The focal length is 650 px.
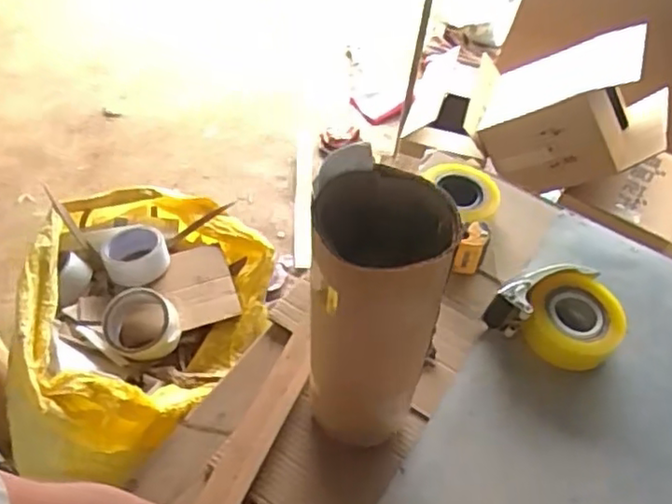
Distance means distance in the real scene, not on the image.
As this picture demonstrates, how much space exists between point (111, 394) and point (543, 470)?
51.0 centimetres

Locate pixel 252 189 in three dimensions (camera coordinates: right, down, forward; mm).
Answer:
(-278, -209, 2156)

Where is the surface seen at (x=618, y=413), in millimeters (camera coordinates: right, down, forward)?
(347, 199, 798)

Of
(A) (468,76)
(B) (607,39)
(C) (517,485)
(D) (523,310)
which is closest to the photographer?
(C) (517,485)

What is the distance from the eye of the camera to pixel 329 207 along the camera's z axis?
0.54 m

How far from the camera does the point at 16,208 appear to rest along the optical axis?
1952mm

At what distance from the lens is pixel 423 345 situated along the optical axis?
2.037 ft

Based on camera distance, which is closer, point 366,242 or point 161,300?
point 366,242

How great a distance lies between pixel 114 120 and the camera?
231.9 centimetres

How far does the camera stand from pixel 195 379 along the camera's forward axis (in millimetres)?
846

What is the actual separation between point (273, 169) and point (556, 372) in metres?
1.48

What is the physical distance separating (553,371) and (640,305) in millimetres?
182

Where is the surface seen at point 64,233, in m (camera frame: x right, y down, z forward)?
(-0.402, -0.027, 0.963)

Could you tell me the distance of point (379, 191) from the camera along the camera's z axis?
0.55 m

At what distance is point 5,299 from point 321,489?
1347 millimetres

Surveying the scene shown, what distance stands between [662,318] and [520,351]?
0.728 ft

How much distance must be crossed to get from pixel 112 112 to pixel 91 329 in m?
1.63

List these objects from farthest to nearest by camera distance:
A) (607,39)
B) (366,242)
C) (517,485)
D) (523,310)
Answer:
(607,39) > (523,310) > (517,485) > (366,242)

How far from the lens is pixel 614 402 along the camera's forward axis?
807 mm

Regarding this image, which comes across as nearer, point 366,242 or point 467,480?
point 366,242

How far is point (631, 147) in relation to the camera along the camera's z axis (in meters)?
1.63

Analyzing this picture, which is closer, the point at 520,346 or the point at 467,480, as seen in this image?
the point at 467,480

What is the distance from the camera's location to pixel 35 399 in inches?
30.79
